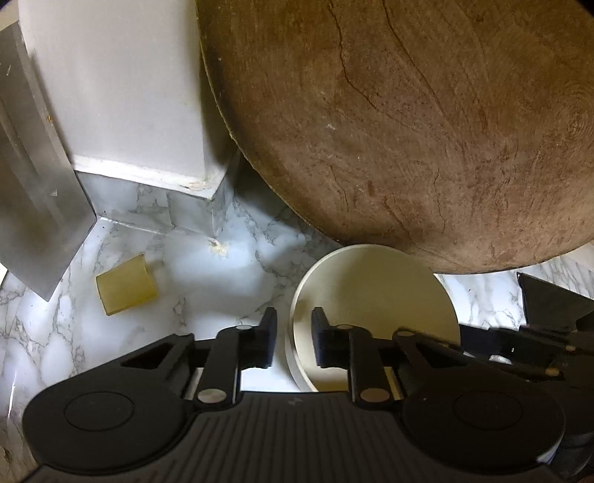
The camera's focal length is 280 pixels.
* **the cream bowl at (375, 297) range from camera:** 7 inches
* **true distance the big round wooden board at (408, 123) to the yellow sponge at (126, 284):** 8 inches
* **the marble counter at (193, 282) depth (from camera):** 8 inches
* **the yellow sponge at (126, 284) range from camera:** 7 inches
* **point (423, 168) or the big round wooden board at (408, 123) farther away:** point (423, 168)
